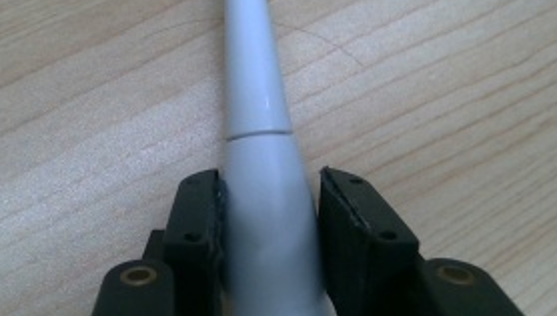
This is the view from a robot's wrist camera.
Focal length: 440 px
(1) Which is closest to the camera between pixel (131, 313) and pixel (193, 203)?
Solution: Pixel (131, 313) is in front.
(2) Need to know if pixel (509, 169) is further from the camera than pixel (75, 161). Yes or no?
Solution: Yes.
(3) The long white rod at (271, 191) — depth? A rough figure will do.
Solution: 9 centimeters.
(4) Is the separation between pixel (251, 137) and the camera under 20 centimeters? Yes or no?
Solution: Yes.
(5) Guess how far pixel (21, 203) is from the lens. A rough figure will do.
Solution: 10 centimeters or so.
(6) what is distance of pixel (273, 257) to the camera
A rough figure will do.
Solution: It's about 8 centimeters away.
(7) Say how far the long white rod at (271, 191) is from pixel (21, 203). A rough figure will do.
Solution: About 6 centimeters apart.
